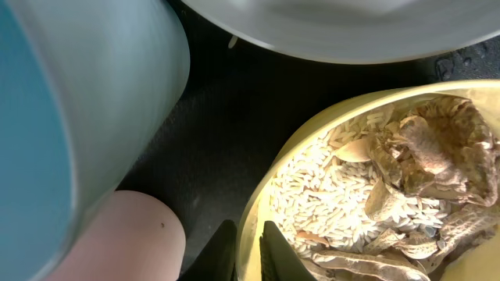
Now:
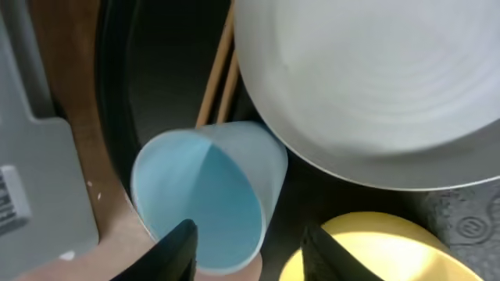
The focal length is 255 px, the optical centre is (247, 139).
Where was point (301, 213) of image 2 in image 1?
[231, 145]
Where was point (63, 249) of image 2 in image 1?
out of view
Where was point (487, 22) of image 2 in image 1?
out of view
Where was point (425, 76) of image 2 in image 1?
out of view
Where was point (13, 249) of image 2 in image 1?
out of view
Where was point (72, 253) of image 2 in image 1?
out of view
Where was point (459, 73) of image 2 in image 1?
out of view
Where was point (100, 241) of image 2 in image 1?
out of view
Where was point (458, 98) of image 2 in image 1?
out of view
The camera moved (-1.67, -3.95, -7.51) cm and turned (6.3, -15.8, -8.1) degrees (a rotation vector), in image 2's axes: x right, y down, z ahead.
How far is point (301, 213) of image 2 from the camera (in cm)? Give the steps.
Match in image 1: (231, 145)
Lens distortion: small
Without the rotation = (231, 145) rotated by (-6.3, 15.8, 8.1) degrees = (299, 176)
Disparity in y = 176 - 213 = -37 px
Pixels from centre = 176 - 139 = 37 px
Depth = (focal length × move down - pixels from centre × move ahead) / disparity = (255 × (-3.95) - 37 × (-7.51)) / (-37) = (-1007.25 - (-277.87)) / (-37) = -729.38 / (-37) = 19.7 cm
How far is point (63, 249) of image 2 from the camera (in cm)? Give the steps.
Match in image 1: out of view, so can't triangulate
Depth ≈ 28.1 cm
